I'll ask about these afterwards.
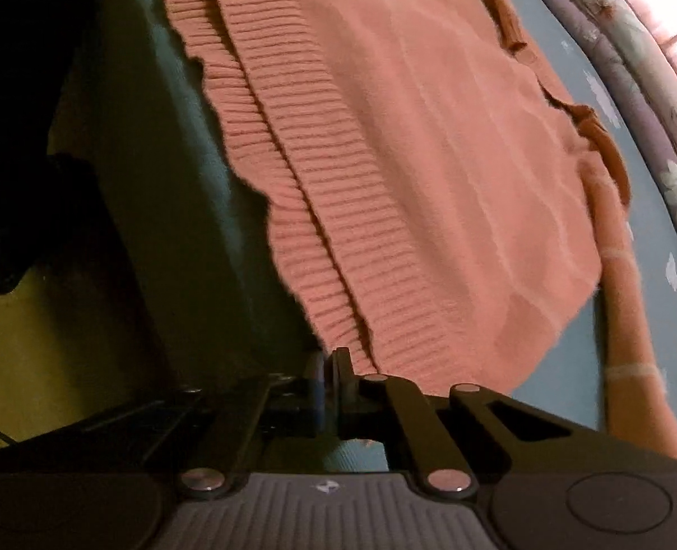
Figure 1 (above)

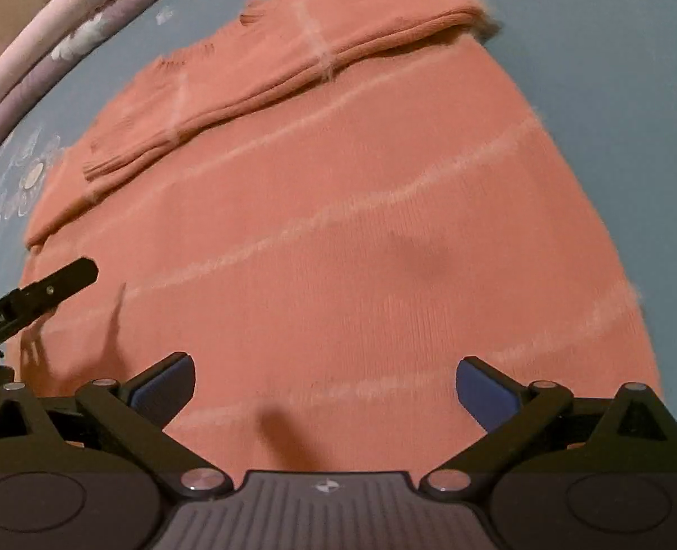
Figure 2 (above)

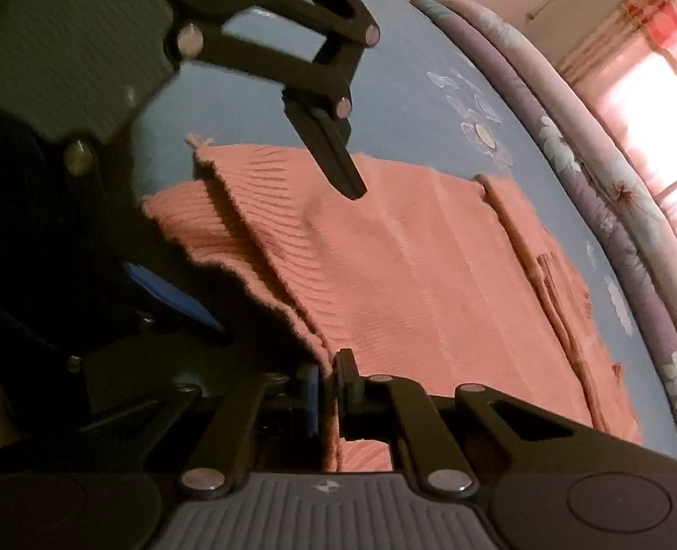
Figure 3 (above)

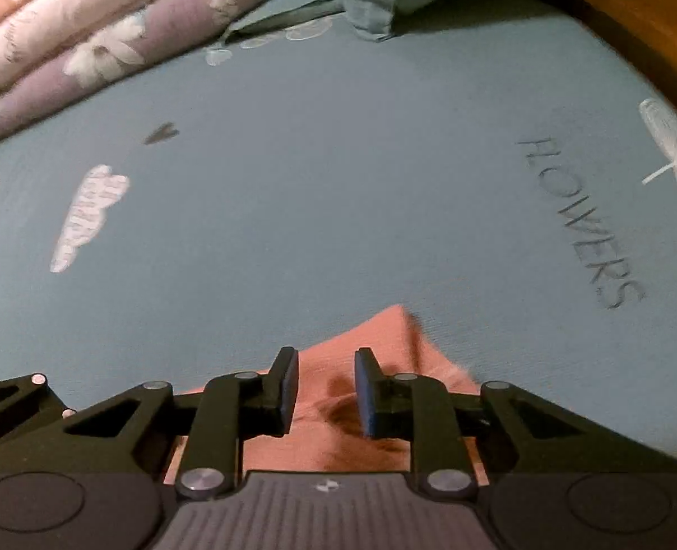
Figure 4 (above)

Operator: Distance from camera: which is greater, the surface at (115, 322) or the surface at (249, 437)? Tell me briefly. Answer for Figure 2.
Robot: The surface at (115, 322) is the farther one.
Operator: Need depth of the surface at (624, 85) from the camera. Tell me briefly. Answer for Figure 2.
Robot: About 6.9 in from the camera.
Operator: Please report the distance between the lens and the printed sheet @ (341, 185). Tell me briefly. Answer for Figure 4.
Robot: About 9.1 in from the camera.
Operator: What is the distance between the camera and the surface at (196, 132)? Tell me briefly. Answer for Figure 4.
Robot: Depth: 12.4 in.
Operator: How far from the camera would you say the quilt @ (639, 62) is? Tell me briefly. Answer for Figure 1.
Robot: The camera is 29.1 in from the quilt @ (639, 62).
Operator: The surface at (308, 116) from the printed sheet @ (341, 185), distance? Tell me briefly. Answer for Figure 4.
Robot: The distance is about 3.4 in.
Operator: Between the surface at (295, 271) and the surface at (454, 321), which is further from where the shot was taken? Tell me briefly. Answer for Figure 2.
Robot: The surface at (295, 271) sits farther back.
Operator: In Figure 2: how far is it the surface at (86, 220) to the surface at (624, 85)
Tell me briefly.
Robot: I get 17.0 in.
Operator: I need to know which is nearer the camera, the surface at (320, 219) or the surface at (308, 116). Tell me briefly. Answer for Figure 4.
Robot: The surface at (320, 219) sits closer.
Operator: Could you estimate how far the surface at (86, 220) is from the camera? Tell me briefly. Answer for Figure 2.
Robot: That's 13.3 in.
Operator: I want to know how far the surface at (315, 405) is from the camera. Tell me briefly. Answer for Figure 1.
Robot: The surface at (315, 405) sits about 3.8 in away.
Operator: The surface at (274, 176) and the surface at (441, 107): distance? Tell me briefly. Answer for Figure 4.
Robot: Around 4.6 in.
